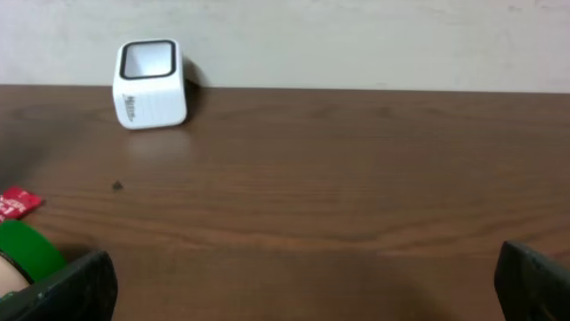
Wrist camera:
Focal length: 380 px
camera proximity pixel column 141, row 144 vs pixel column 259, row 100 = pixel column 141, row 144
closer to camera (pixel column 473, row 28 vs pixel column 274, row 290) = pixel column 274, row 290
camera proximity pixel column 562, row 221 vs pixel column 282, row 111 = pixel column 562, row 221
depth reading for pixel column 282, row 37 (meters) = 0.551
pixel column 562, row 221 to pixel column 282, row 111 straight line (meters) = 0.347
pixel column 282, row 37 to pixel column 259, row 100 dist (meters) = 0.099
